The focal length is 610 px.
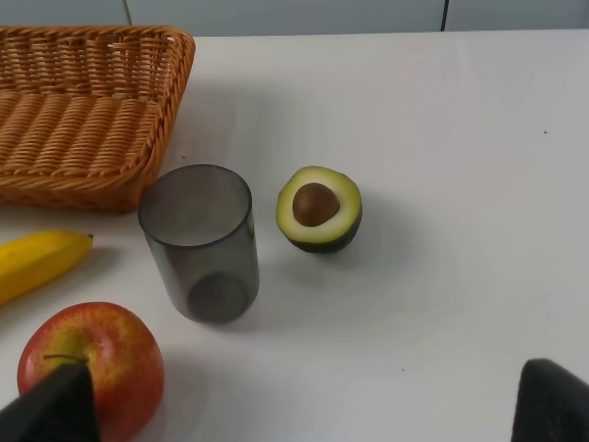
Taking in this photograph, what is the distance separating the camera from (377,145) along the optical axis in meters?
0.54

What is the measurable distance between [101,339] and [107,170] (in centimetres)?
17.5

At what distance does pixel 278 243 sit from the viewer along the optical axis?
0.47 m

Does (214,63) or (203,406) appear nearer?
(203,406)

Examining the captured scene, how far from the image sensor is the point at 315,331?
16.54 inches

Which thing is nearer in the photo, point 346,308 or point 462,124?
point 346,308

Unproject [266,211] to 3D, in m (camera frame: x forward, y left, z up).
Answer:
(0.495, 0.022, 0.007)

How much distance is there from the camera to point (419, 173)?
1.699 ft

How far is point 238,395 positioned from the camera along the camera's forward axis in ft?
1.28

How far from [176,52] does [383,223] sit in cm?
24.1

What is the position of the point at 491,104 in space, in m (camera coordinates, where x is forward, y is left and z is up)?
(0.573, -0.181, 0.107)

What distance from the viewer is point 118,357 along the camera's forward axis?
33.5 centimetres

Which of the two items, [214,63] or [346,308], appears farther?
[214,63]

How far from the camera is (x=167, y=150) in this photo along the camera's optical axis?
550 mm

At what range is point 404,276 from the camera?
448mm

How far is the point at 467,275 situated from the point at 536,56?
0.947ft

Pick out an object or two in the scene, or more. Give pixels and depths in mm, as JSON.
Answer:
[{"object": "basket", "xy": [109, 191], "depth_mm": 468}, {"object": "banana", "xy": [13, 269], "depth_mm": 430}]

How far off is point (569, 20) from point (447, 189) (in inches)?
15.34
